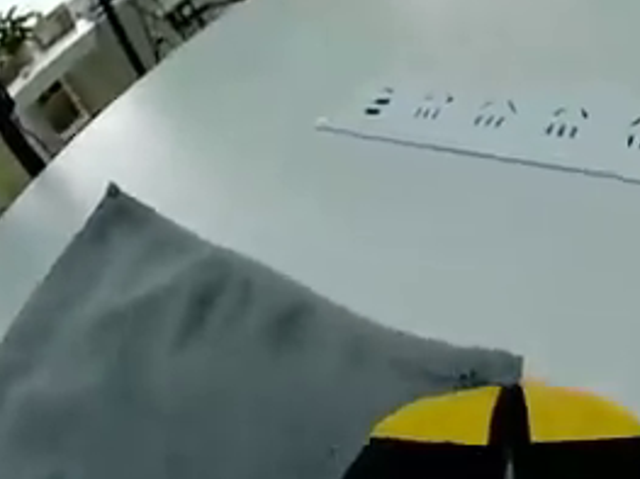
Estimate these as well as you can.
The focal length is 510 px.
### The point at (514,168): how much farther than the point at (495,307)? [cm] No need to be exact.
4 cm

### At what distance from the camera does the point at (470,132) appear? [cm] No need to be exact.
26 cm

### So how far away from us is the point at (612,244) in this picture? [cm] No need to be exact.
17 cm

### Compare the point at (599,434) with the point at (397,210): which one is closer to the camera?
The point at (599,434)

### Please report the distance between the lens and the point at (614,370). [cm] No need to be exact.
14 cm

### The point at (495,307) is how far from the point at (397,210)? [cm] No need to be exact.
8 cm

